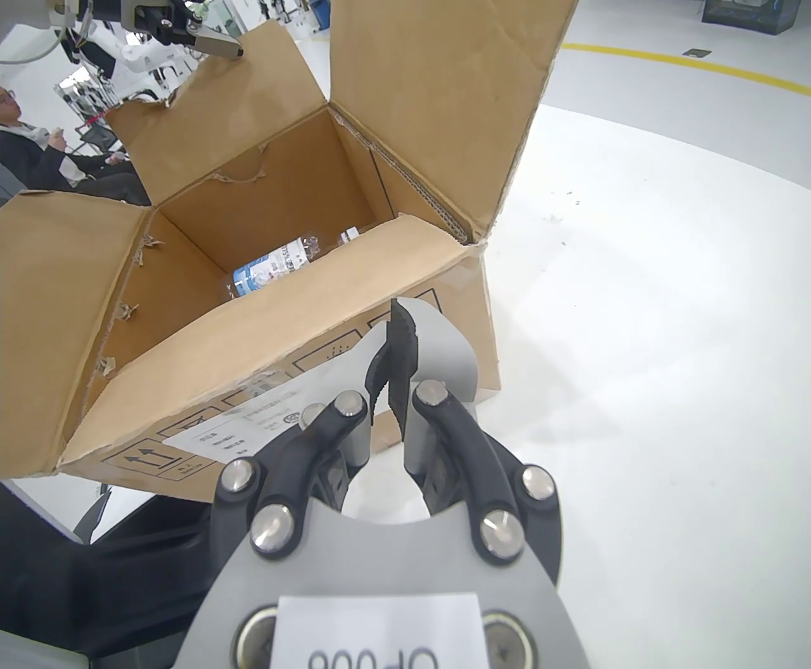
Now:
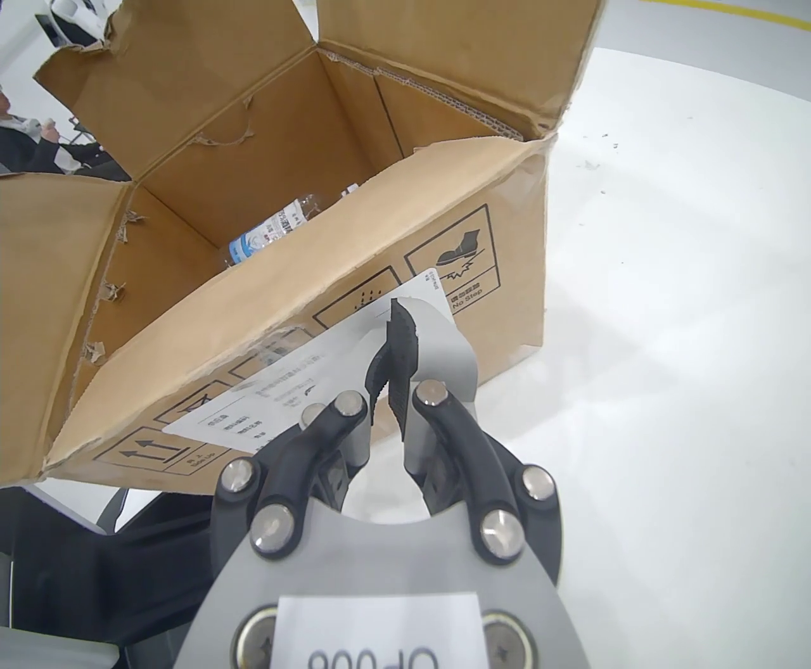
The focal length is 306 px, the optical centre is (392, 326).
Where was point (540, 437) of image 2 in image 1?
hidden
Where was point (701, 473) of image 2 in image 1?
[630, 491]
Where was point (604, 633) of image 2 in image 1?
hidden
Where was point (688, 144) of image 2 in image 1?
[638, 205]
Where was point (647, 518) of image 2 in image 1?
[583, 528]
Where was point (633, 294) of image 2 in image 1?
[581, 334]
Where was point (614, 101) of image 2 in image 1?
[579, 164]
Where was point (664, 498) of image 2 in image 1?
[597, 512]
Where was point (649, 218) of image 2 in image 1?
[599, 269]
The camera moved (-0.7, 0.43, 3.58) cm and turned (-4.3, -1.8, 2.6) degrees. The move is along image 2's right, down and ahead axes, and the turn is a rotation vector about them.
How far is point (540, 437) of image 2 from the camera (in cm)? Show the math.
In image 1: hidden, so can't triangulate
Depth: about 19.8 cm
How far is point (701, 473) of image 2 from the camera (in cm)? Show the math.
In image 1: (630, 491)
Lens distortion: too large to triangulate
Depth: about 15.5 cm
